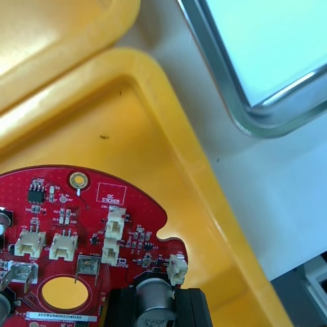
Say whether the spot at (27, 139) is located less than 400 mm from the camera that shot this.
Yes.
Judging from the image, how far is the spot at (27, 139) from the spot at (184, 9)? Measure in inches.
6
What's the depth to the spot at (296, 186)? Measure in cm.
27
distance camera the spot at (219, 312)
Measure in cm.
30
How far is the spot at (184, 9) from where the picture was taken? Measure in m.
0.19
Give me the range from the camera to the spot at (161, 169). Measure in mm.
245
